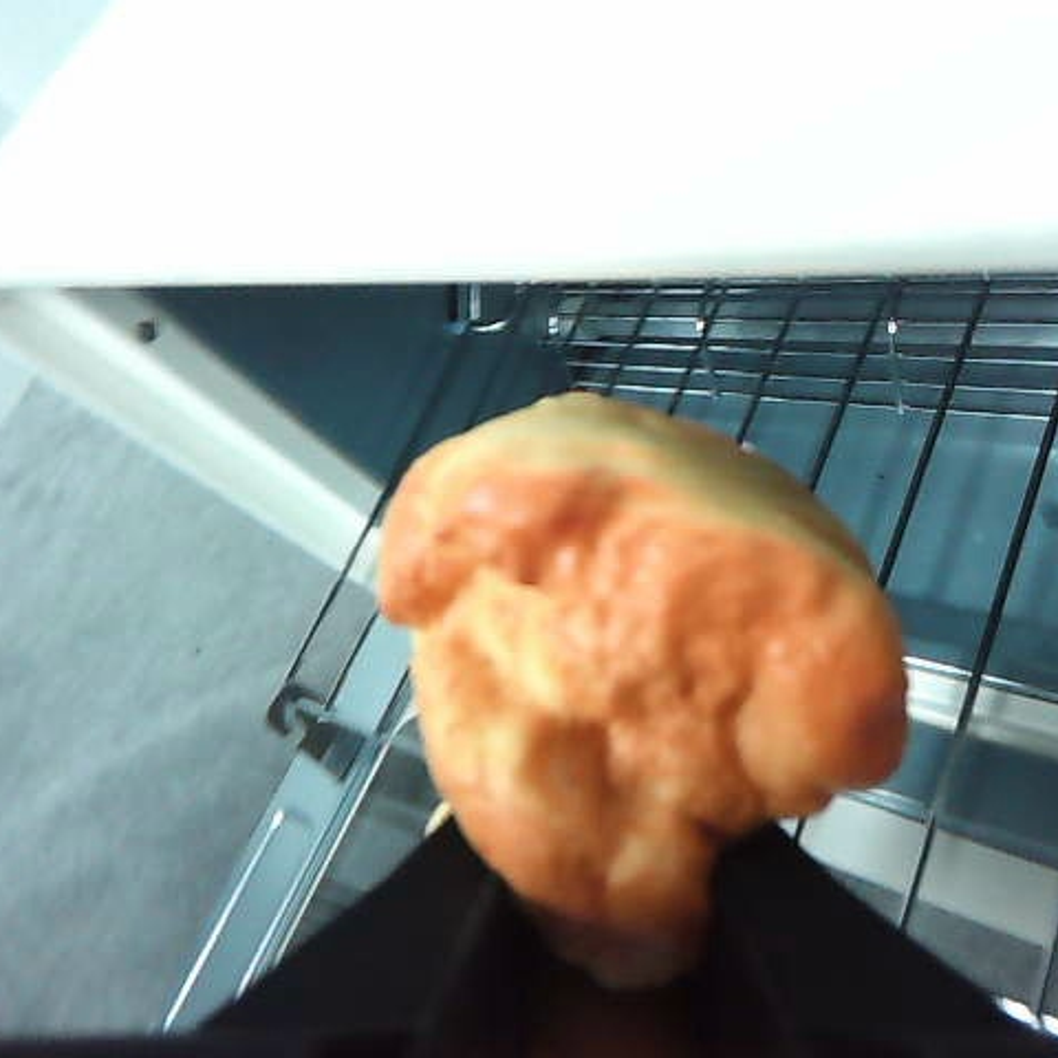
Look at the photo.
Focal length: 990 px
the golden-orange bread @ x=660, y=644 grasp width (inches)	1.8
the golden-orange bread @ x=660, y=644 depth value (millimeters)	80
